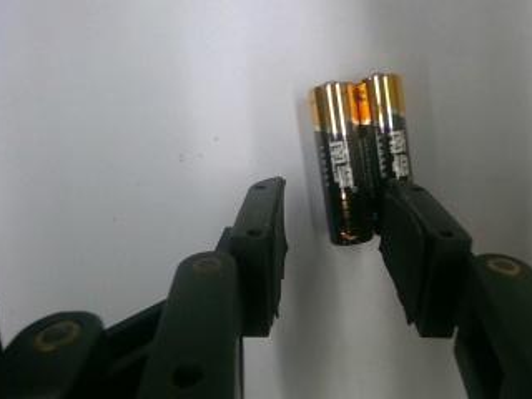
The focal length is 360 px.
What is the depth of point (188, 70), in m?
0.12
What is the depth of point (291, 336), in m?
0.13
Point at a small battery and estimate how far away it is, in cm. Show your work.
Position in the image: (333, 105)
Opposite edges: (330, 84), (354, 243)
Apparent span = sqrt((354 - 330)^2 + (243 - 84)^2) = 161 px
Physical span: about 4.8 cm
Depth = focal length * physical span / apparent span = 360 * 4.8 / 161 = 10.7 cm
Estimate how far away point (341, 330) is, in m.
0.13
